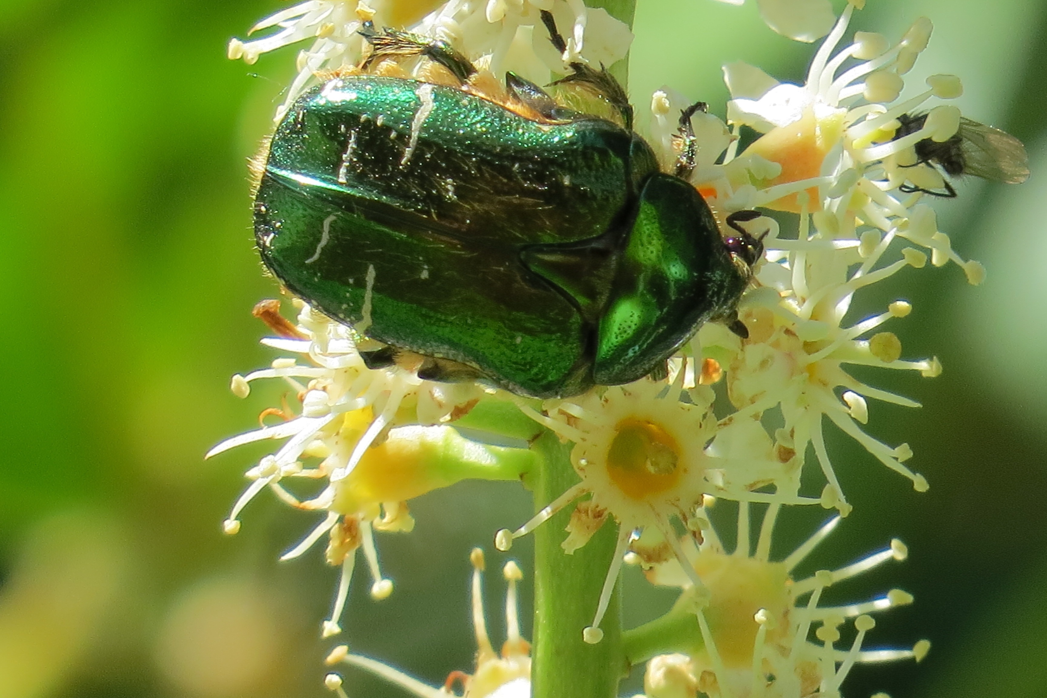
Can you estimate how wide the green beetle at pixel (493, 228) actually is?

10mm.

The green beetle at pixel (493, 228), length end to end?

17mm.

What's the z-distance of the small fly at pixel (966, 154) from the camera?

89mm.

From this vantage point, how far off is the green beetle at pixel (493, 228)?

76mm.

